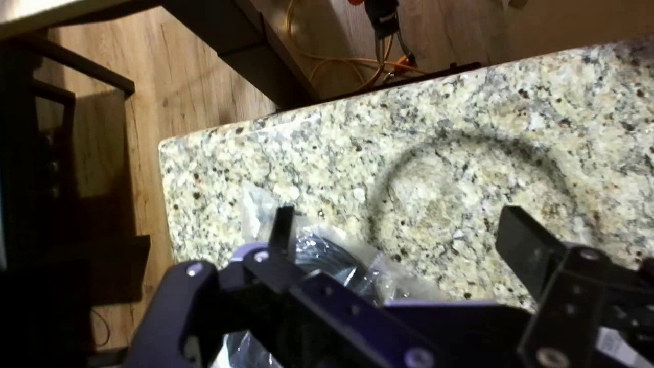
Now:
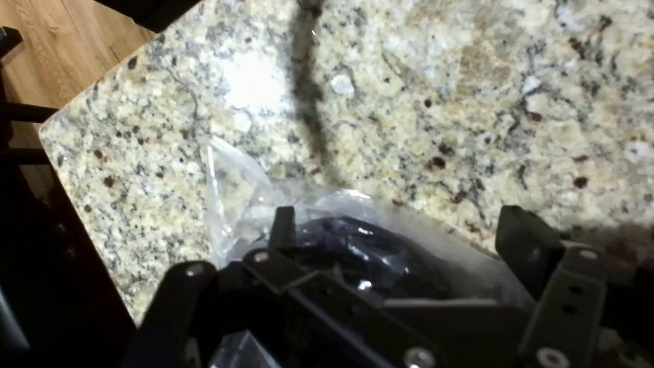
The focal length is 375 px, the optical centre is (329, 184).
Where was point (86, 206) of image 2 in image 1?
[175, 205]
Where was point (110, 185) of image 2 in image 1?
[197, 198]
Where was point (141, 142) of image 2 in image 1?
[227, 179]
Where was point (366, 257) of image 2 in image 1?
hidden
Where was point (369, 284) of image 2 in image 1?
hidden
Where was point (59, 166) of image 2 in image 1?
[166, 173]
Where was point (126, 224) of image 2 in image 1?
[198, 226]
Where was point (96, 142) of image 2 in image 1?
[197, 168]
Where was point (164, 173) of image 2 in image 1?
[234, 204]
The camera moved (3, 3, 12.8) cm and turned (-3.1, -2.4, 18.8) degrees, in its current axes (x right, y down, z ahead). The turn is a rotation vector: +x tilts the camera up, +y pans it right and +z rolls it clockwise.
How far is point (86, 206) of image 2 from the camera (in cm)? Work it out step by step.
In image 1: (175, 205)
Lens distortion: small
Without the rotation = (175, 205) rotated by (3.1, 2.4, -18.8) degrees = (205, 230)
Shift in x = 205 - 86 = 119 px
Pixels from centre = 205 - 329 = -124 px
Depth = (focal length * move right - pixels from centre * move ahead) / shift = (375 * 3 - (-124) * 12.8) / 119 = (1125 - (-1587.2)) / 119 = 2712.2 / 119 = 22.8 cm
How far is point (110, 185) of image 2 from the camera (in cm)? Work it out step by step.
In image 1: (197, 198)
Lens distortion: small
Without the rotation = (197, 198) rotated by (3.1, 2.4, -18.8) degrees = (223, 217)
Shift in x = 223 - 110 = 113 px
Pixels from centre = 223 - 329 = -106 px
Depth = (focal length * move right - pixels from centre * move ahead) / shift = (375 * 3 - (-106) * 12.8) / 113 = (1125 - (-1356.8)) / 113 = 2481.8 / 113 = 22.0 cm
